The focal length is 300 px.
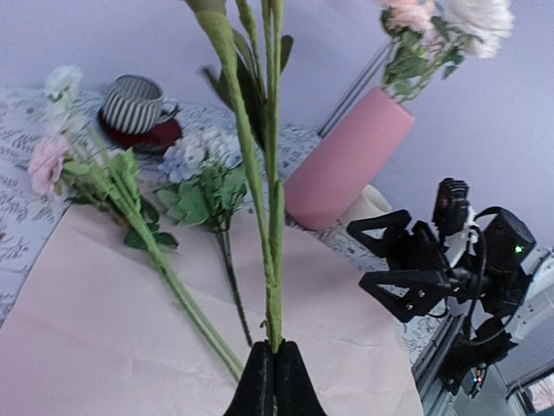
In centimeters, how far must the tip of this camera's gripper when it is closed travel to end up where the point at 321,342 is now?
32.2

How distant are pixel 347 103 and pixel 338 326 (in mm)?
726

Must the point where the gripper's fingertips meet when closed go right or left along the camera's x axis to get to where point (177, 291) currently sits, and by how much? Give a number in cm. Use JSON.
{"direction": "left", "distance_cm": 10.5}

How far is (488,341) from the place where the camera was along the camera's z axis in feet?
1.410

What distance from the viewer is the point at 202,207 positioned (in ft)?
1.213

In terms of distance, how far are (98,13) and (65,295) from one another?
0.449 meters

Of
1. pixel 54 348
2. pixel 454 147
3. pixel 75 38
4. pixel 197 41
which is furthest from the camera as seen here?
pixel 454 147

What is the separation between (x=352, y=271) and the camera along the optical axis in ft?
1.700

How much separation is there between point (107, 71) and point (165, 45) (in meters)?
0.125

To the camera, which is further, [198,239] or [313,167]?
[313,167]

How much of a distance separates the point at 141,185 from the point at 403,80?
0.438 meters

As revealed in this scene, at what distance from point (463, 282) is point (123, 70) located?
0.658m

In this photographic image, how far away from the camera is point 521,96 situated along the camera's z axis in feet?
1.765

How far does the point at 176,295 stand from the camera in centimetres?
30.9

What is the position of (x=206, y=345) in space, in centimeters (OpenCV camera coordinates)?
(-7.4, 15.4, 29.1)

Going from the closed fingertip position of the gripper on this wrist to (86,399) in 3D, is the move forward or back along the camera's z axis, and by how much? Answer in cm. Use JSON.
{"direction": "forward", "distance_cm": 9.1}

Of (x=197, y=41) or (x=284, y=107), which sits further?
(x=284, y=107)

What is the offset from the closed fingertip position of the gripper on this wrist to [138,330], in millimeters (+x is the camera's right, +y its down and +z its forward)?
(-139, 77, 166)

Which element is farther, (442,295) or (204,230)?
(204,230)

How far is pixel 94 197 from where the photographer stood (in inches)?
12.28

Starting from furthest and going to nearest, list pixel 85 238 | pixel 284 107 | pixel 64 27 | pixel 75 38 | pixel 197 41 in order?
1. pixel 284 107
2. pixel 197 41
3. pixel 75 38
4. pixel 64 27
5. pixel 85 238

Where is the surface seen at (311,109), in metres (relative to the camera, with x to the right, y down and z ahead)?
(0.115, -0.293, 0.880)

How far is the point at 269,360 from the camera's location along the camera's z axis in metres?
0.081

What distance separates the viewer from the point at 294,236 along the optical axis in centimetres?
49.0

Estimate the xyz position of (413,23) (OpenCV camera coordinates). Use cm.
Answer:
(21.7, -28.1, 36.6)

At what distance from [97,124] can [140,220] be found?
0.792 ft

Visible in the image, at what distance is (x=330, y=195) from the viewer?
1.608 feet
